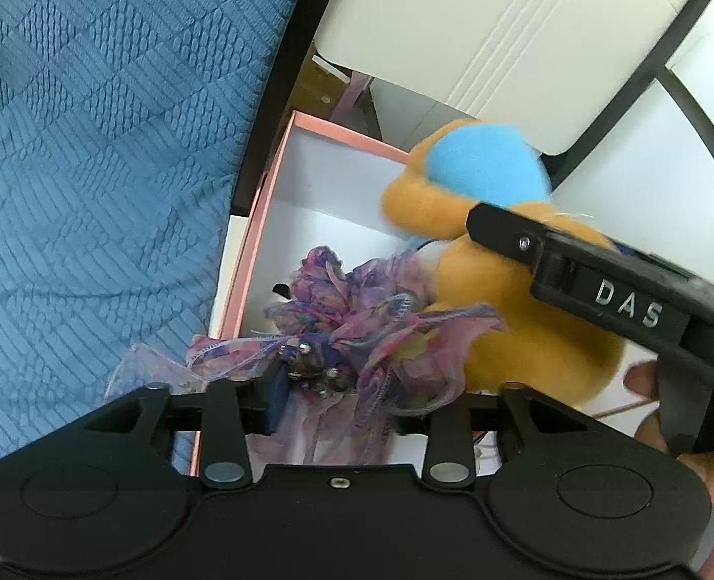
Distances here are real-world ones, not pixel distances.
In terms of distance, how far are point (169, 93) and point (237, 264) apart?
0.626 ft

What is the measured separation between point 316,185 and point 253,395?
1.062ft

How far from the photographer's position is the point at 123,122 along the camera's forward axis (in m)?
0.319

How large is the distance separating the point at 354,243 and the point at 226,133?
0.186 meters

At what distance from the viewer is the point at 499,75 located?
1.032ft

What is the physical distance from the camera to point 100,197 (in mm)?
320

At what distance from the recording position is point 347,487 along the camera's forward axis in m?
0.060

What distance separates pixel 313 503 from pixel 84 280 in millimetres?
330

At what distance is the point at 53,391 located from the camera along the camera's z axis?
230mm

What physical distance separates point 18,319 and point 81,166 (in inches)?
7.09

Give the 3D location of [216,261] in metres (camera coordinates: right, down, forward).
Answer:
(-0.137, -0.027, 0.353)

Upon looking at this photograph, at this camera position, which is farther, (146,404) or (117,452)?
(146,404)

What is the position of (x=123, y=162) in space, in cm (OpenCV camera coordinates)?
(-25.0, -13.7, 34.0)

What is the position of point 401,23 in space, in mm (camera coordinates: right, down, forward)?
(40, -226, 267)

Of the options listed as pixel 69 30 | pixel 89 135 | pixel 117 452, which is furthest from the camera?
pixel 89 135

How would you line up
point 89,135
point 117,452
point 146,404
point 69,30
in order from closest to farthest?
point 117,452
point 146,404
point 69,30
point 89,135

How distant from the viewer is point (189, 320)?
309 millimetres

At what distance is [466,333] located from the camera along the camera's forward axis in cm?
10.6

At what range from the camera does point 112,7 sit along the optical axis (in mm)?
219

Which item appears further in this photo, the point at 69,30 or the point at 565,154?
the point at 565,154

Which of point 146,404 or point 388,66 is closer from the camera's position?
point 146,404

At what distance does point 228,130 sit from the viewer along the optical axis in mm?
359

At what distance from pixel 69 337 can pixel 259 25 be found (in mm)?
319
